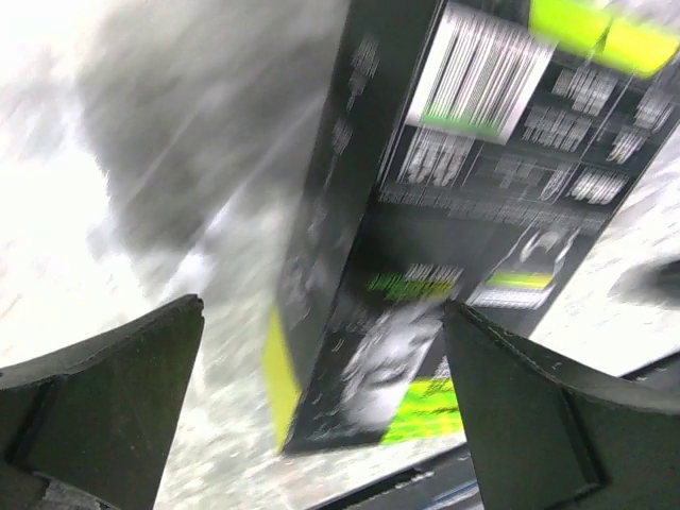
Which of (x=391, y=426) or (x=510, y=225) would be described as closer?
(x=510, y=225)

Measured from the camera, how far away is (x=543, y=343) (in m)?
0.292

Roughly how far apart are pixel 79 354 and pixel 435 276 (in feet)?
0.330

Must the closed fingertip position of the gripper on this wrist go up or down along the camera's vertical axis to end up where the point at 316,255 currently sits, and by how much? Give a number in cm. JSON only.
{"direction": "up", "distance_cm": 1.8}

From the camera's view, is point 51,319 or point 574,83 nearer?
point 574,83

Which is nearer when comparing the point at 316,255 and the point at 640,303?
the point at 316,255

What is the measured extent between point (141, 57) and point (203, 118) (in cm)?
2.4

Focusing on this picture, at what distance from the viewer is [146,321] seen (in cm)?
11.5

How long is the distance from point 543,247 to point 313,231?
0.080 metres

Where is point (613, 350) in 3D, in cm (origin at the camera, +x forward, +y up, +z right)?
(33.2, -7.5, 22.2)

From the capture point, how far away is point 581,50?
0.338 feet

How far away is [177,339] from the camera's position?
0.415ft

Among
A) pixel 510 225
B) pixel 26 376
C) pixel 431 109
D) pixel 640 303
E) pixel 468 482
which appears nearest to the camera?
pixel 26 376

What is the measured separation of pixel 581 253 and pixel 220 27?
146mm

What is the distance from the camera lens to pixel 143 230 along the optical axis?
15.4 centimetres

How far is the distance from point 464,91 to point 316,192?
6.3 centimetres

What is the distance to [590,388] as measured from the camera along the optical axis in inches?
2.79

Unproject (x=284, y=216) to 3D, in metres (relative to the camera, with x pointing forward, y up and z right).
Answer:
(0.169, 0.017, -0.022)

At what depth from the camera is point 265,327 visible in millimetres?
202

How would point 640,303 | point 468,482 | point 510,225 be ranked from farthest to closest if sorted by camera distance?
point 468,482
point 640,303
point 510,225

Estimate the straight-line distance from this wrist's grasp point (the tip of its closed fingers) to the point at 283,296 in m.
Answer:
0.032

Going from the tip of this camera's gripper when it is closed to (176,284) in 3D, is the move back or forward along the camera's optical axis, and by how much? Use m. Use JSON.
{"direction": "forward", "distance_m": 0.023}

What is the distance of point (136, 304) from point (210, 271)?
0.111 feet

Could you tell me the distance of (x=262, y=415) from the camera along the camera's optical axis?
24.3cm

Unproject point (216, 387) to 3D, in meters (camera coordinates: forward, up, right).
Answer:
(0.217, -0.068, -0.064)

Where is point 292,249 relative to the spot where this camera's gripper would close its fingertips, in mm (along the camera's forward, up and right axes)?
(18, 21, -12)

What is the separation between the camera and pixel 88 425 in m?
0.083
